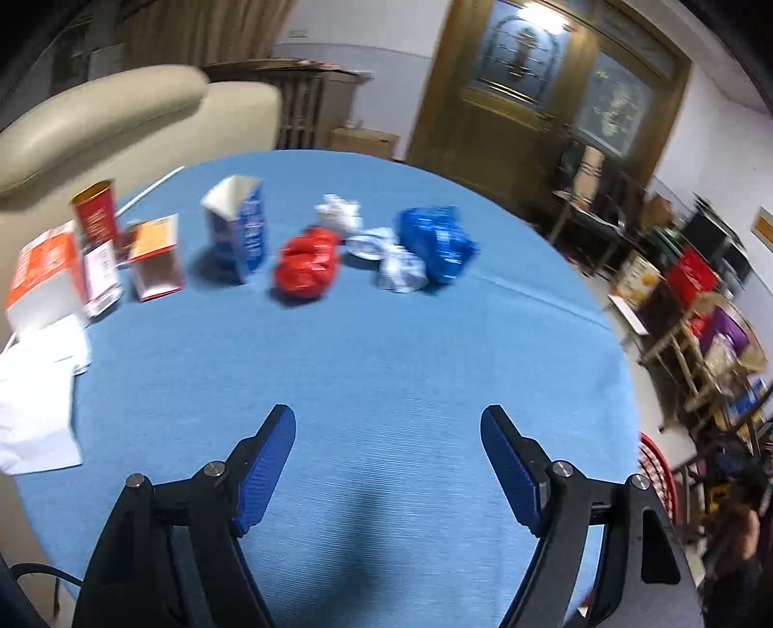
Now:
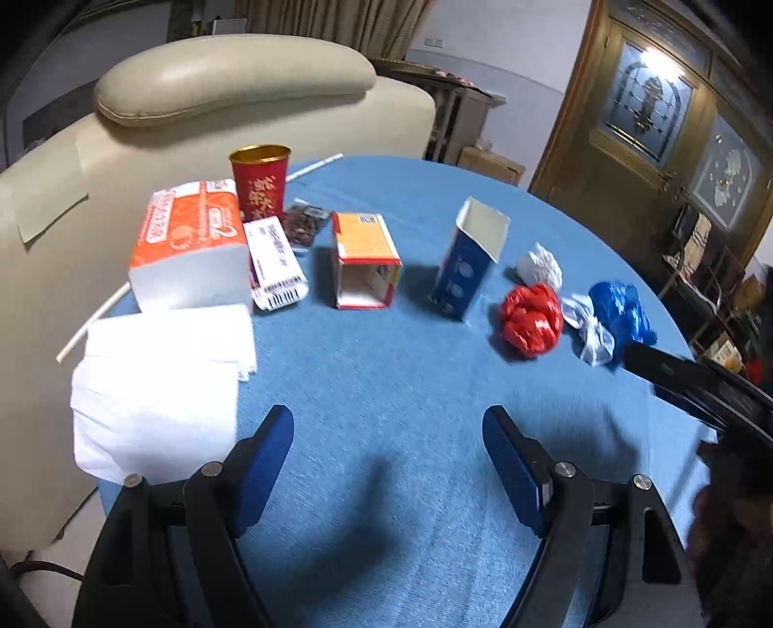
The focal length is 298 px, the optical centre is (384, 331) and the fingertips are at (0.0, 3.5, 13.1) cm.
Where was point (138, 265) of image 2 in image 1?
[9, 306]
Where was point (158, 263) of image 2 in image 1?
[18, 301]
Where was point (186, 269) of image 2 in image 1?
[36, 300]
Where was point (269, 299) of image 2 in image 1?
[95, 308]
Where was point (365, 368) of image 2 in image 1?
[162, 342]
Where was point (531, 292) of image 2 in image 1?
[302, 238]
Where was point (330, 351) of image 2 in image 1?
[137, 336]
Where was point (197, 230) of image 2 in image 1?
[40, 269]
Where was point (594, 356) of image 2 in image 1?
[398, 283]
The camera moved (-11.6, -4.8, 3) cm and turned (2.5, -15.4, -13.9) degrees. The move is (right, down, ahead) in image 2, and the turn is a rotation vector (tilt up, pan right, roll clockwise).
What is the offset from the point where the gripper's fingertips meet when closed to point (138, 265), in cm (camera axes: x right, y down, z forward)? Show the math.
In image 1: (9, 306)
Lens distortion: too large to triangulate
Estimated depth ≈ 13.8 cm
Right of the camera ≈ -15.7 cm
Down from the camera ≈ -4.2 cm
Offset = (right, down, depth) - fingertips = (-15.7, -4.2, 13.8) - (0.0, 3.5, 13.1) = (-15.7, -7.7, 0.7) cm
Between the fingers? no
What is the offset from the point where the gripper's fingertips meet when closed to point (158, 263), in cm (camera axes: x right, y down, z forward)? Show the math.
In image 1: (18, 301)
Lens distortion: too large to triangulate
Estimated depth ≈ 14.5 cm
Right of the camera ≈ -14.4 cm
Down from the camera ≈ -4.4 cm
Offset = (right, down, depth) - fingertips = (-14.4, -4.4, 14.5) - (0.0, 3.5, 13.1) = (-14.4, -7.9, 1.4) cm
Between the fingers? no
